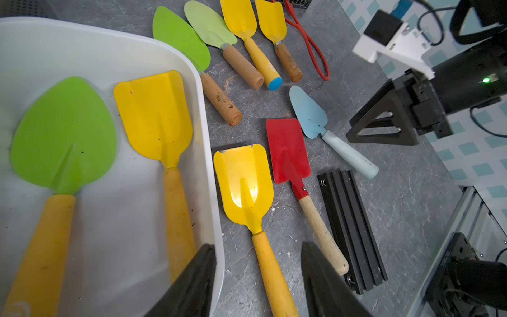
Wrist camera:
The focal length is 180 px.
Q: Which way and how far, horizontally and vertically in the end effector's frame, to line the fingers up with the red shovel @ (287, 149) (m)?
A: Go 0.048 metres right and 0.031 metres down.
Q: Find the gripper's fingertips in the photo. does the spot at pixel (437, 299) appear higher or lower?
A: The spot at pixel (437, 299) is lower in the photo.
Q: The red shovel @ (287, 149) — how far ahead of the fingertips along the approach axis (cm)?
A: 18.3 centimetres ahead.
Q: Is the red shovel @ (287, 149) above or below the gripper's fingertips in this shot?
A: In the shot, the red shovel @ (287, 149) is above the gripper's fingertips.
